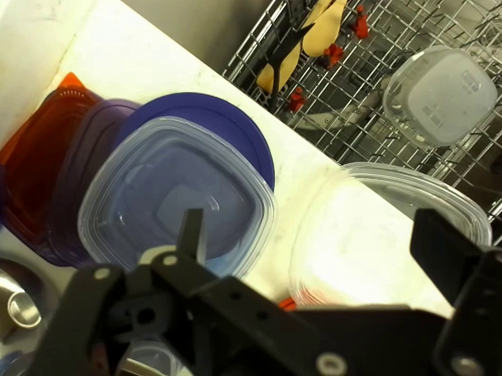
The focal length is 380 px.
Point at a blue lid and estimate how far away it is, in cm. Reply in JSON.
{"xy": [202, 108], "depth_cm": 42.2}
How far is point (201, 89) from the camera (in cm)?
45.4
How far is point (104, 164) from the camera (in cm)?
41.2
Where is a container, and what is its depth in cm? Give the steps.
Position in the image: (174, 170)
Endpoints: (88, 189), (273, 201)
Size in the image = √((273 - 88)² + (201 - 189)²) = 185 px
Actual size ≈ 20.4 cm
Distance = focal length × actual size / size in the image = 380 × 20.4 / 185 = 41.9 cm
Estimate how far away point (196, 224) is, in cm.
14.1
